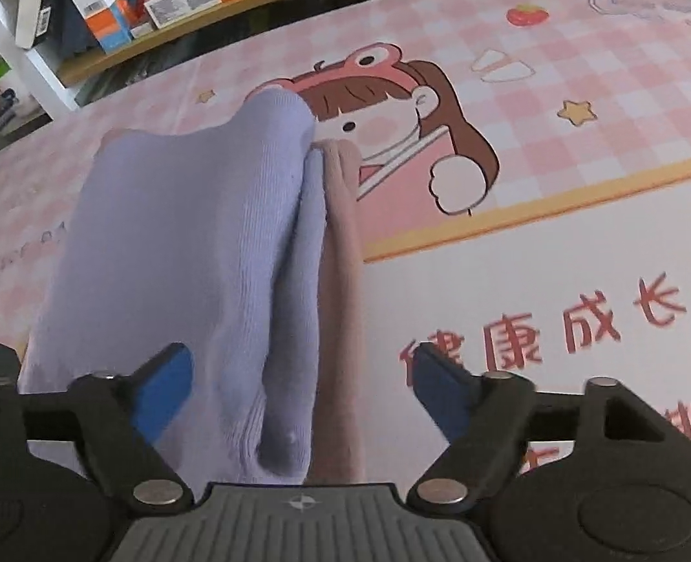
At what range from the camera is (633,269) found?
201 mm

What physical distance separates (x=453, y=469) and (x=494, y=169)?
225mm

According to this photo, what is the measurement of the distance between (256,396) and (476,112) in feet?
0.744

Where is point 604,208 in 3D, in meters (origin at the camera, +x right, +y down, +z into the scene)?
(0.135, -0.034, 0.223)

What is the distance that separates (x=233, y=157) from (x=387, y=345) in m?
0.120

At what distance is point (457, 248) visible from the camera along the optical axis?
0.239m

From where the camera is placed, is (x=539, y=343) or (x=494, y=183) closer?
(x=539, y=343)

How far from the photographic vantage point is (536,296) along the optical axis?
21.2 centimetres

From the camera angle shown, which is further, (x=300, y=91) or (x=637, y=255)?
(x=300, y=91)

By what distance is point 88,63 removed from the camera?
513mm

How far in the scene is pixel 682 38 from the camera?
0.270m

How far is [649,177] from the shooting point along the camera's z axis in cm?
22.2

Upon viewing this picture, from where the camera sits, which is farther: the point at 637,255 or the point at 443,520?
the point at 637,255

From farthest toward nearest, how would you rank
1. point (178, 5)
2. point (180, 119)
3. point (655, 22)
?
point (178, 5), point (180, 119), point (655, 22)

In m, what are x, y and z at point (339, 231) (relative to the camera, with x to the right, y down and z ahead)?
(-0.003, -0.025, 0.242)

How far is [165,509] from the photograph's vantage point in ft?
0.178

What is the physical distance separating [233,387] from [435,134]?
0.672 ft

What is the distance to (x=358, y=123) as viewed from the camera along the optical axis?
0.321m

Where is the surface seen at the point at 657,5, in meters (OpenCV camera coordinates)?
(0.277, -0.223, 0.299)

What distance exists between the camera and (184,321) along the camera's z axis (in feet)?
0.609

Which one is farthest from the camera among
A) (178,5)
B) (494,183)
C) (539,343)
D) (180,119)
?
(178,5)

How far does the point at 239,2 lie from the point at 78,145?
0.791 feet

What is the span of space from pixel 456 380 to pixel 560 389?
108 mm
